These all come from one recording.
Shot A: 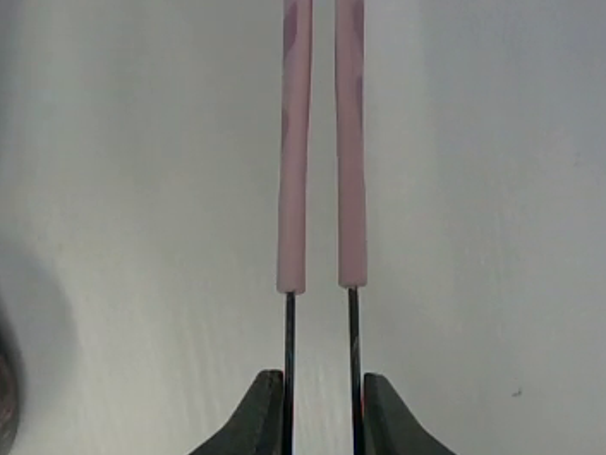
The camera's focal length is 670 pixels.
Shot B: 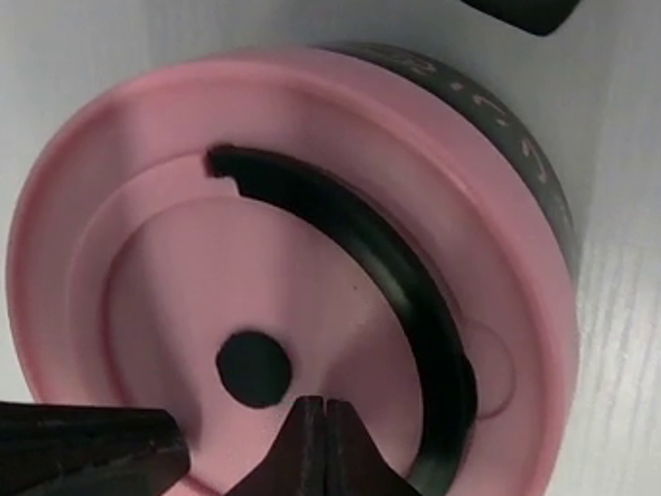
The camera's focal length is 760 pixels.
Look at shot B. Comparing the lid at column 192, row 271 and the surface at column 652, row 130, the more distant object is the surface at column 652, row 130.
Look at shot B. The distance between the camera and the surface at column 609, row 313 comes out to 196 millimeters.
